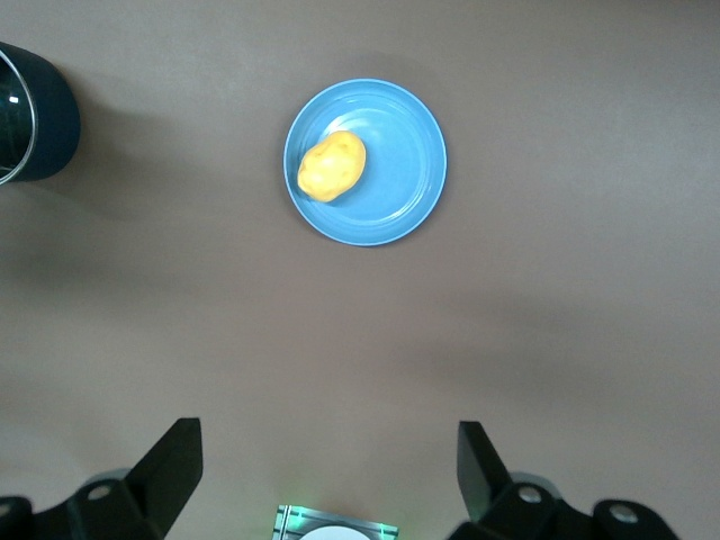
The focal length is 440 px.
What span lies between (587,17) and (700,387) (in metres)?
0.519

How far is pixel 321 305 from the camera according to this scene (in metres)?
0.597

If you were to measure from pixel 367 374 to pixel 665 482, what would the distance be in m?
0.478

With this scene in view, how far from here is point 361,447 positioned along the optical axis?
0.646 m

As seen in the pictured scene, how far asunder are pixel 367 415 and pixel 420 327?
0.155 metres

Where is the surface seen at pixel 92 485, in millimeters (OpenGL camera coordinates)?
(-67, -53, -107)

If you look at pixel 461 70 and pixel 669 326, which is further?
pixel 669 326

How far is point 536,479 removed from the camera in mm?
650

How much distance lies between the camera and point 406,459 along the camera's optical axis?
649mm

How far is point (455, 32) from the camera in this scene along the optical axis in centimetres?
51.3

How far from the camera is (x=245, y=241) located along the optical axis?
57.9 centimetres

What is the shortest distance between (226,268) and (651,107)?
57.5 centimetres

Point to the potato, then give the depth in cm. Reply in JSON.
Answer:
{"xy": [333, 167], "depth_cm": 50.2}

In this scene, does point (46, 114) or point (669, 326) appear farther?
point (669, 326)

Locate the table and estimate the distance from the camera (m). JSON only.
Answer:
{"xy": [540, 326], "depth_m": 0.595}

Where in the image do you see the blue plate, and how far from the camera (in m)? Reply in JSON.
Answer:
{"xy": [393, 213], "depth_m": 0.556}

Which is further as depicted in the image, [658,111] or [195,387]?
[195,387]

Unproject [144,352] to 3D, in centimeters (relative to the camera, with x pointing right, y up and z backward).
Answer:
(-31.4, -11.6, -62.2)

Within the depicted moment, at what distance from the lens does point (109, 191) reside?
57.0 centimetres

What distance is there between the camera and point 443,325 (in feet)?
1.963
